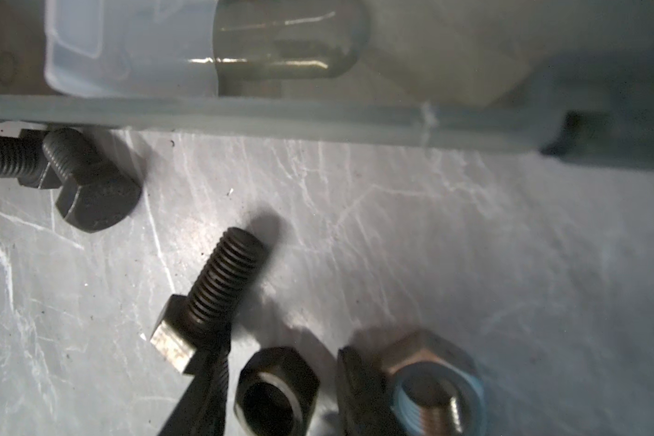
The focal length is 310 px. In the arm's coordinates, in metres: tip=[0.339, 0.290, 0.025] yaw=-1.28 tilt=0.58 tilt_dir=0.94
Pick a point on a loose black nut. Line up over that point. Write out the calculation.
Loose black nut: pixel (276, 397)
Going straight down, the gripper lands at: (278, 364)
Error right in the image ≈ -0.003 m
Error up in the image ≈ -0.013 m
Image right, in the arm's axes = (cos(yaw), sin(yaw)) = (cos(-1.28), sin(-1.28)) = (0.287, -0.958)
Image up, in the arm's axes = (-sin(yaw), cos(yaw)) = (0.958, 0.287)
Move = error right * image right + error up * image up = -0.003 * (0.287, -0.958) + (-0.013) * (0.958, 0.287) = (-0.013, -0.001) m
Goal = tip + move = (0.339, 0.290) + (-0.013, -0.001) = (0.326, 0.289) m
Length of the move = sqrt((-0.013)^2 + (-0.001)^2) = 0.013 m
Lined up already (within 0.02 m)? 0.013 < 0.02, so yes
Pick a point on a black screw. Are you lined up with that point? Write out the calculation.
Black screw: pixel (217, 297)
Going straight down, the gripper lands at: (278, 364)
Error right in the image ≈ -0.018 m
Error up in the image ≈ 0.019 m
Image right, in the arm's axes = (cos(yaw), sin(yaw)) = (cos(-1.28), sin(-1.28)) = (0.287, -0.958)
Image up, in the arm's axes = (-sin(yaw), cos(yaw)) = (0.958, 0.287)
Move = error right * image right + error up * image up = -0.018 * (0.287, -0.958) + 0.019 * (0.958, 0.287) = (0.013, 0.023) m
Goal = tip + move = (0.339, 0.290) + (0.013, 0.023) = (0.352, 0.313) m
Length of the move = sqrt(0.013^2 + 0.023^2) = 0.026 m
Lined up (within 0.02 m)? 0.026 >= 0.02, so no
